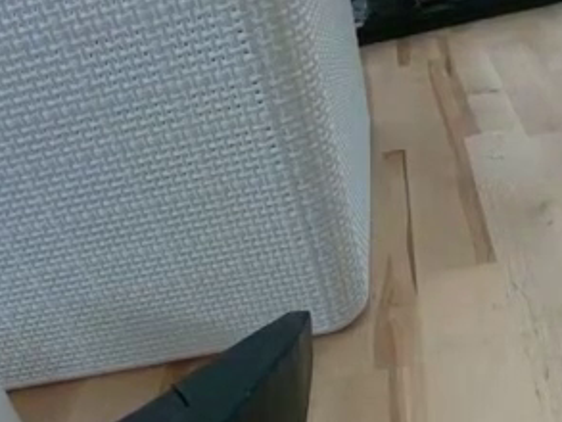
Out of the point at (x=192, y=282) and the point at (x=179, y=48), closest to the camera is the point at (x=179, y=48).
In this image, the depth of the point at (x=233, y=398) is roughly 0.073m.
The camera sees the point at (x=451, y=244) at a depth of 0.345m.
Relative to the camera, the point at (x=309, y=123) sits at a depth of 0.263m.
